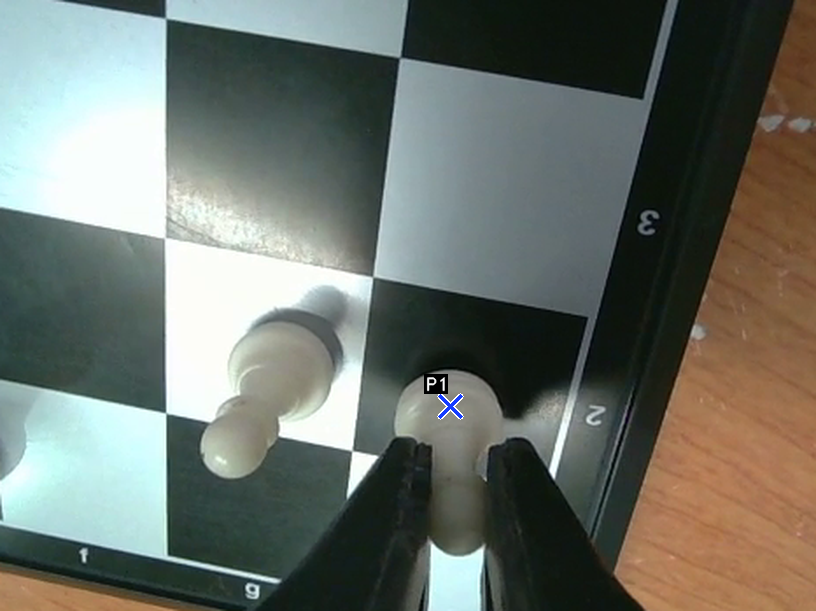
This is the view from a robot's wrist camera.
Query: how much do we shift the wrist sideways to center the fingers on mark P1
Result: left by 0.2 centimeters
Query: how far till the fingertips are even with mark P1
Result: 0.5 centimeters
